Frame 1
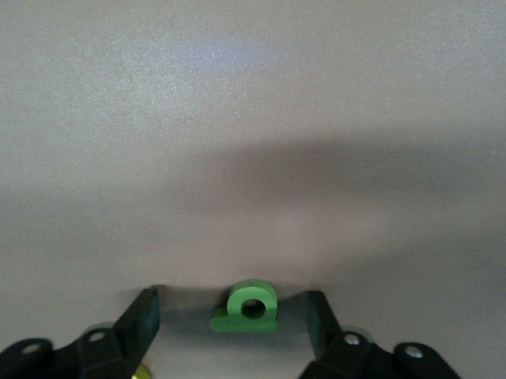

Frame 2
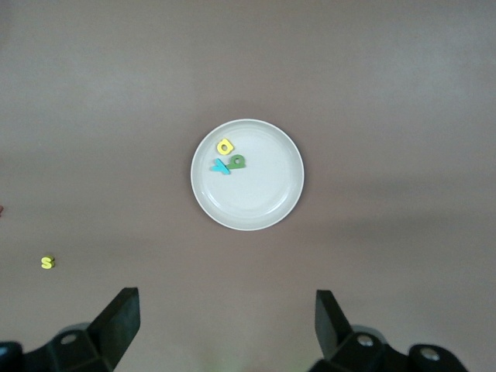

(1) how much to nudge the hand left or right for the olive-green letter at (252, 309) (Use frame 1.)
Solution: About 0.9 centimetres right.
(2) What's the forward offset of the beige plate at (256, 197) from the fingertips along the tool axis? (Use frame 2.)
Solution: Looks like 39.2 centimetres.
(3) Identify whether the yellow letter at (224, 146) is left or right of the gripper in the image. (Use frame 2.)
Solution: I'm going with left.
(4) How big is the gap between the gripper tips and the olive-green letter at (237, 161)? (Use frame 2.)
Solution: Approximately 39.0 centimetres.
